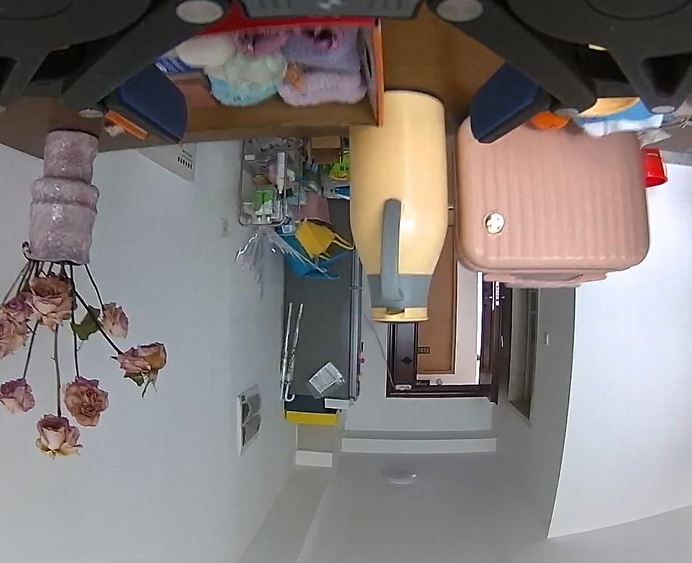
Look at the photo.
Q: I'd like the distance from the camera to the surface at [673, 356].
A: 95.9 in.
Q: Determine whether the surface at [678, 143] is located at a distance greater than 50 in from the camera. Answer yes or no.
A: No.
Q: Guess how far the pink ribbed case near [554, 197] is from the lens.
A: 22.5 in.
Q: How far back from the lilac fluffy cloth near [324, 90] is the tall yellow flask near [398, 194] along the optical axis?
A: 3.1 in.
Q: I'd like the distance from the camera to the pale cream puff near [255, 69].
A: 15.1 in.
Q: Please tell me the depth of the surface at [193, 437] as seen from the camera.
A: 68.1 in.
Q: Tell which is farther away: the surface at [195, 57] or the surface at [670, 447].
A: The surface at [670, 447].
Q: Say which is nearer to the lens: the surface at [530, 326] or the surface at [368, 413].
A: The surface at [530, 326].
